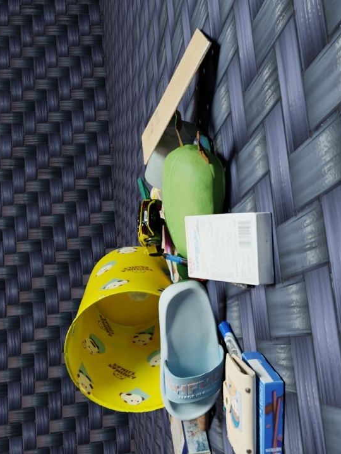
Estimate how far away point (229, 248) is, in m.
0.717
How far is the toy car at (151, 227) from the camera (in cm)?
94.7
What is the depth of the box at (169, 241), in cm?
102.8
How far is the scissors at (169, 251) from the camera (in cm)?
91.3
